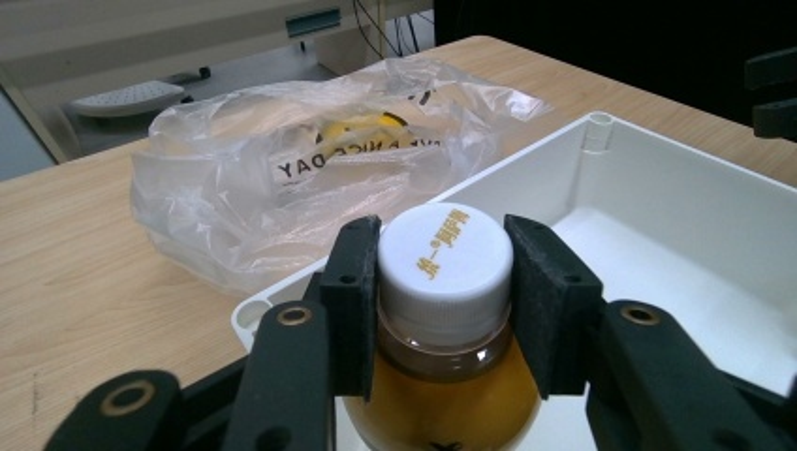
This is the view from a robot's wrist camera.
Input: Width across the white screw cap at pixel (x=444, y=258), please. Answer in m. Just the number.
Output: 0.027
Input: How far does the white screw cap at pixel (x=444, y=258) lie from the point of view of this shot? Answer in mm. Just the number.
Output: 87
